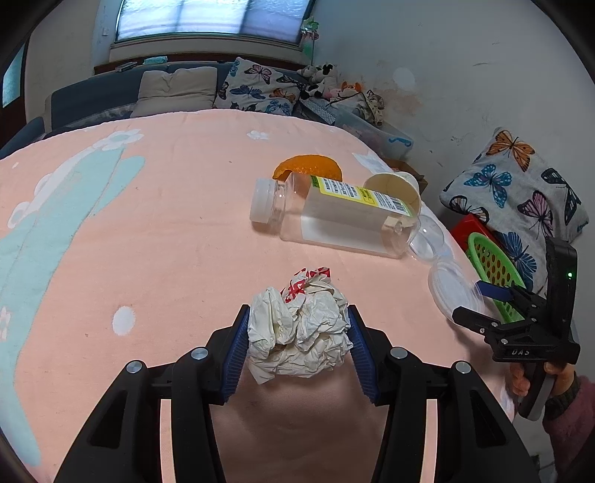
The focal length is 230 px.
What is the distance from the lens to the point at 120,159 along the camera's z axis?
23.2 centimetres

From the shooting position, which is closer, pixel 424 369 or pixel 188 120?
pixel 424 369

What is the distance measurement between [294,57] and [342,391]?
8.779ft

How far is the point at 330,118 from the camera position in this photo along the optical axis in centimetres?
132.3

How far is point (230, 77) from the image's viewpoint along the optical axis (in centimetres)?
125.6

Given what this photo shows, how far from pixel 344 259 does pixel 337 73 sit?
1924mm

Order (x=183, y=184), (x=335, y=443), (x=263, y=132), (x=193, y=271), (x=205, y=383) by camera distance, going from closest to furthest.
(x=205, y=383)
(x=335, y=443)
(x=193, y=271)
(x=183, y=184)
(x=263, y=132)

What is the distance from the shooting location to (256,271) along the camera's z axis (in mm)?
181

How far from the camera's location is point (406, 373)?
0.063m

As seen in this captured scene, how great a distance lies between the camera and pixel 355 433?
0.113m

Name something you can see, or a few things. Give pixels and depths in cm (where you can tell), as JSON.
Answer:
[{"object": "pink tablecloth", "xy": [149, 242], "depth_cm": 16.8}, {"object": "sofa", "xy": [112, 93]}, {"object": "orange peel", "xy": [309, 169]}, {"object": "clear plastic jar", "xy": [335, 216]}, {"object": "crumpled white paper ball", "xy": [301, 334], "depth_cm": 9.8}]

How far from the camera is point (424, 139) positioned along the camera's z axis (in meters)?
1.019

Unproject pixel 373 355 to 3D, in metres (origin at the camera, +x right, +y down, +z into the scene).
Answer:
(0.029, 0.039, 0.076)

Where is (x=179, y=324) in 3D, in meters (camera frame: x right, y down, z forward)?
(-0.079, 0.049, 0.134)

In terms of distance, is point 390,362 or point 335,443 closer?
point 390,362

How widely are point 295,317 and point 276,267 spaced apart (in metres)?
0.090

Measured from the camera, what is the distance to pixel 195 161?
26.4 cm

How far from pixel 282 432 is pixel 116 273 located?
6.59 inches
